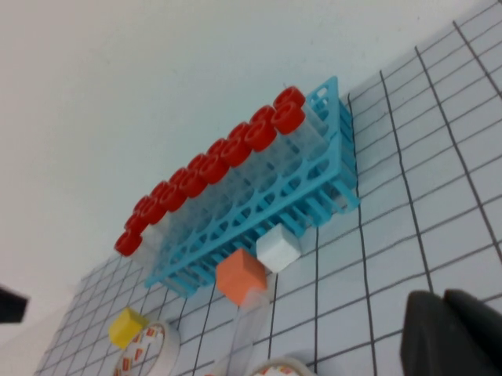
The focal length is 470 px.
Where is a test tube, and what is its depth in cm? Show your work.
Pixel: (290, 121)
Endpoints: (279, 107), (318, 156)
Span in pixels = √((318 − 279)² + (156 − 107)²) = 63 px
True span ≈ 5.7 cm
Depth = focal length × true span ÷ span in pixels = 470 × 5.7 ÷ 63 = 42.5 cm
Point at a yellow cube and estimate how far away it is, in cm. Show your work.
Pixel: (129, 323)
Endpoints: (116, 319), (135, 335)
Span in pixels = √((135 − 116)² + (335 − 319)²) = 25 px
True span ≈ 2.9 cm
Depth = focal length × true span ÷ span in pixels = 470 × 2.9 ÷ 25 = 54.5 cm
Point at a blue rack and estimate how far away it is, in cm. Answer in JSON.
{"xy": [300, 201], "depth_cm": 43.0}
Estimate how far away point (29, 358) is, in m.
0.800
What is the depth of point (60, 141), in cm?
67.8
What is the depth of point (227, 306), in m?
0.462
